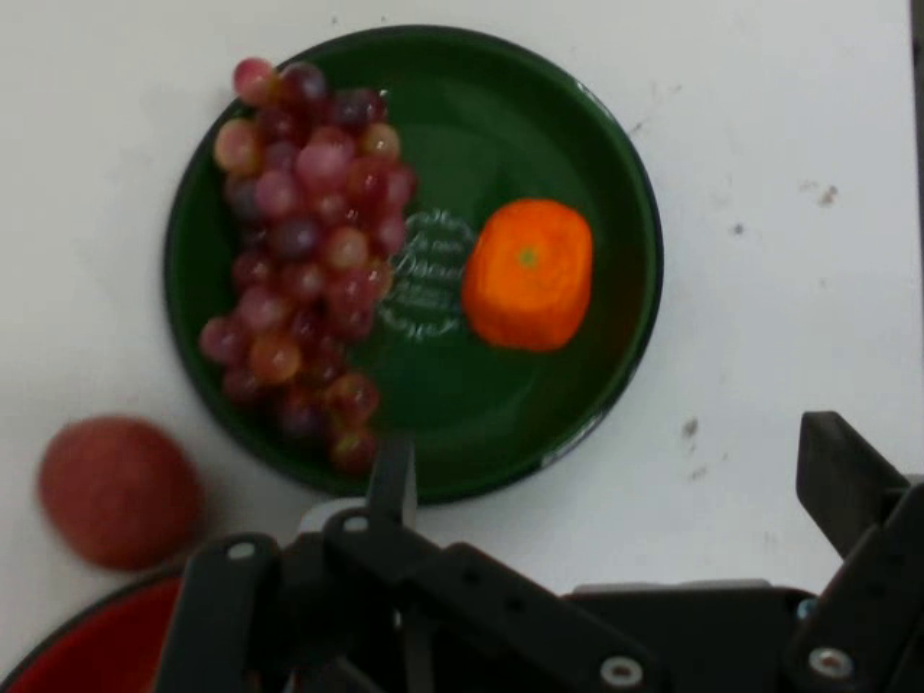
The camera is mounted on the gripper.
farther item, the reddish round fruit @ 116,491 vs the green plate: the green plate
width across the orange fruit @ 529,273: 2 inches
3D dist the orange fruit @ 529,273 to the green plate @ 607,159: 3 inches
